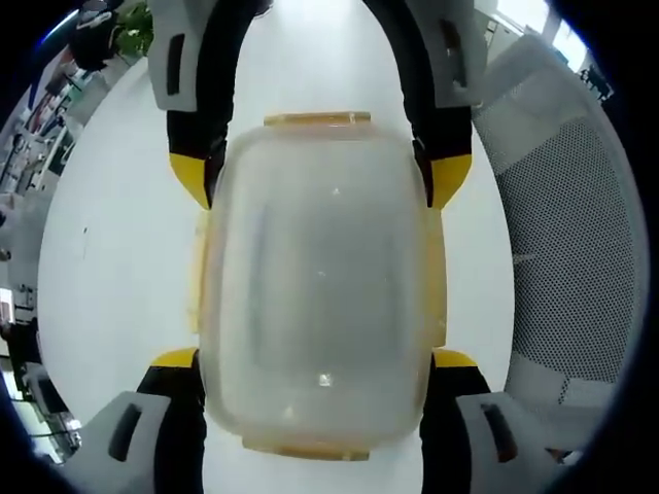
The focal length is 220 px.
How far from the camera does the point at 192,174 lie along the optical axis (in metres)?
0.102

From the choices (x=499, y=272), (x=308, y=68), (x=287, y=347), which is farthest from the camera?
(x=308, y=68)

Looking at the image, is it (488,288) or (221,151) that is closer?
(221,151)

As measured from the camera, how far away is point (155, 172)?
0.681ft

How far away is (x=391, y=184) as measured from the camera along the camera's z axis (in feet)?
0.490

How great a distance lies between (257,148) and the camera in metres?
0.160

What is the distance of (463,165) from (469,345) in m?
0.143

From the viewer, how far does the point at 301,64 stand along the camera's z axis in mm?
232

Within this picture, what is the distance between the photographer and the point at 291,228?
14.5 centimetres

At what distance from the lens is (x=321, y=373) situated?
0.401 feet

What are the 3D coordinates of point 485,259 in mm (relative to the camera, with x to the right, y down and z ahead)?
(145, 10, 153)

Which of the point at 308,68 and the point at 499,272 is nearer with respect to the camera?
the point at 499,272

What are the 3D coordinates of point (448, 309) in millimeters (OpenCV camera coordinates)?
(100, 48, 147)

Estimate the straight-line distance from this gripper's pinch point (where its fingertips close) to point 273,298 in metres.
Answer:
0.036

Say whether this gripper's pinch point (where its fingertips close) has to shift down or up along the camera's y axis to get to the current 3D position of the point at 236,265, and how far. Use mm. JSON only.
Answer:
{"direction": "up", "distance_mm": 40}

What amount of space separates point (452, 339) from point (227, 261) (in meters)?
0.182

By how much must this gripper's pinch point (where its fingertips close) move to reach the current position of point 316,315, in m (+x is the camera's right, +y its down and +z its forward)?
(-0.001, -0.009, 0.007)

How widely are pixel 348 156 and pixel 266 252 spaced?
9.4 centimetres

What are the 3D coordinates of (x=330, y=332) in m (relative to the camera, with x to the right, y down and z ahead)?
(0.005, 0.052, 0.129)

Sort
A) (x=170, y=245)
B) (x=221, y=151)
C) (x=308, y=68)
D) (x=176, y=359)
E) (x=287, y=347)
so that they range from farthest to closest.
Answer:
(x=308, y=68)
(x=170, y=245)
(x=287, y=347)
(x=221, y=151)
(x=176, y=359)

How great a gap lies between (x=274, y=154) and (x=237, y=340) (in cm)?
13.9

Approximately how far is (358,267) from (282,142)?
11.5 centimetres

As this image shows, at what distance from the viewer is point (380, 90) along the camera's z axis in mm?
206

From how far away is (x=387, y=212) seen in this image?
0.475 ft

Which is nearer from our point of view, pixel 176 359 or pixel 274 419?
pixel 176 359

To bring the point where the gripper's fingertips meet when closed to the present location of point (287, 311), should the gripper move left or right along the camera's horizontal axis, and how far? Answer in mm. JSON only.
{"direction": "left", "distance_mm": 19}

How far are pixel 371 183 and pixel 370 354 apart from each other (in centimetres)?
11.7
